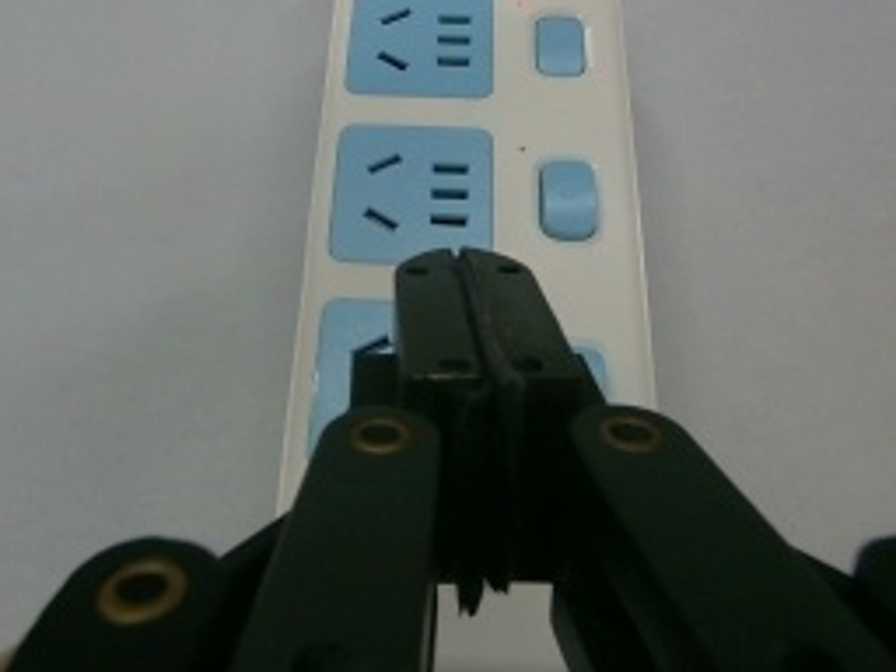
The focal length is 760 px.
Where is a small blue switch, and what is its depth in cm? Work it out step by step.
Pixel: (568, 180)
Edge pixels: (540, 201), (596, 201)
Apparent size = 596 - 540 = 56 px
Real size ≈ 1.2 cm
Depth = focal length × real size / apparent size = 760 × 1.2 / 56 = 16.3 cm
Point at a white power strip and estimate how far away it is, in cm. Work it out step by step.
Pixel: (474, 138)
Edge pixels: (309, 227), (638, 227)
Apparent size = 638 - 309 = 329 px
Real size ≈ 7.1 cm
Depth = focal length × real size / apparent size = 760 × 7.1 / 329 = 16.4 cm
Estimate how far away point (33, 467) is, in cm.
17.1
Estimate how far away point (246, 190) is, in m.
0.200
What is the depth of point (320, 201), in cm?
16.4
